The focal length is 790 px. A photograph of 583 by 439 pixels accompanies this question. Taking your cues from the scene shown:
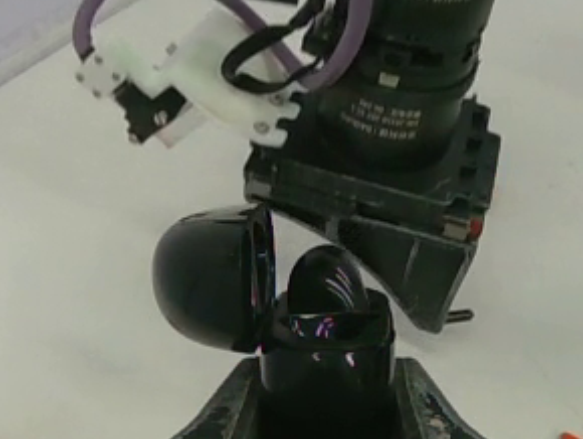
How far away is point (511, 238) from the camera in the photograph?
466 mm

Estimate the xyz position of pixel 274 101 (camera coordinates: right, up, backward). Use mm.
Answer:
(-6, 46, -318)

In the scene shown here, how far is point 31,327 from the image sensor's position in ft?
1.54

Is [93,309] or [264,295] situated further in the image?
[93,309]

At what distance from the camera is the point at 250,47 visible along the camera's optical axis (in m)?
0.31

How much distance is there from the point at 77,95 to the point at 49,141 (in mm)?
59

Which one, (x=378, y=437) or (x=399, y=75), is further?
(x=399, y=75)

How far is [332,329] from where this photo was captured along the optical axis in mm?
122

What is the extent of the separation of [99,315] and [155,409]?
82mm

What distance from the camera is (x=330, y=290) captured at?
12.8 centimetres

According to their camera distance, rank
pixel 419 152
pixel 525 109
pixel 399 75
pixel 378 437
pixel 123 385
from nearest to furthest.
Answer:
pixel 378 437 → pixel 399 75 → pixel 419 152 → pixel 123 385 → pixel 525 109

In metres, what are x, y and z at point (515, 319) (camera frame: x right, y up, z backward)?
(0.123, -0.055, -0.421)

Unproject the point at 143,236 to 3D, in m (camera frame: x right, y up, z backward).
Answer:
(-0.095, -0.012, -0.515)

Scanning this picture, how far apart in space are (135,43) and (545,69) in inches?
13.58

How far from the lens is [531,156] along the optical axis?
0.52 m

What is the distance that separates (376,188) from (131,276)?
23.4cm

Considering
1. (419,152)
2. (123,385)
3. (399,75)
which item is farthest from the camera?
(123,385)

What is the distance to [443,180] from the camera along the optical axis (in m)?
0.31

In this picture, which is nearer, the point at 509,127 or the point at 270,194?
the point at 270,194

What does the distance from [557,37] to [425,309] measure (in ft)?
1.14

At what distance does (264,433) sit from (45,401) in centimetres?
33.8

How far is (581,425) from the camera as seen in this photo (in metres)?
0.37

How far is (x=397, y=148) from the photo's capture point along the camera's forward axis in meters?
0.30
